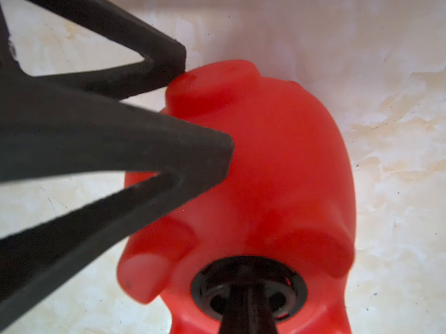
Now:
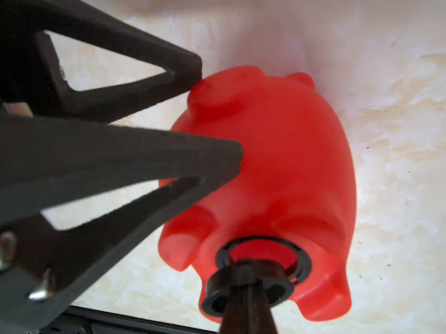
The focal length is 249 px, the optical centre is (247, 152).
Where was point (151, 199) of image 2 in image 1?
[110, 204]
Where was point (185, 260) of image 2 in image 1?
[152, 289]
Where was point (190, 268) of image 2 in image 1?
[158, 299]
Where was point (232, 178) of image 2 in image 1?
[220, 183]
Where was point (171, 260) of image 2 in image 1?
[133, 288]
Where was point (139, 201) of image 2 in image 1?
[94, 207]
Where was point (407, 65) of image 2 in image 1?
[398, 82]
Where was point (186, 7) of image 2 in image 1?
[171, 3]
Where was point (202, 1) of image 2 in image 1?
out of view
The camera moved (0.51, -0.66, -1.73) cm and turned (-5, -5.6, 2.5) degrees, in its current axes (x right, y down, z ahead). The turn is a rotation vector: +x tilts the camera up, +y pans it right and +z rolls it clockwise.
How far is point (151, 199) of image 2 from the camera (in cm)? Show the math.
Same point in image 1: (110, 204)
Lens distortion: small
With the camera's turn undone = (110, 204) rotated by (5, 5.6, -2.5) degrees = (144, 185)
Parallax in y = 185 - 199 = -14 px
Pixels from centre = 185 - 152 = 33 px
Depth = (focal length * move down - pixels from centre * move ahead) / parallax = (249 * (-0.66) - 33 * (-1.73)) / (-14) = (-164.34 - (-57.09)) / (-14) = -107.25 / (-14) = 7.7 cm
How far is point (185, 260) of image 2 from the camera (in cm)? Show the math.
Same point in image 1: (152, 289)
Lens distortion: small, but non-square pixels can throw off triangulation
Estimated depth: about 10.4 cm
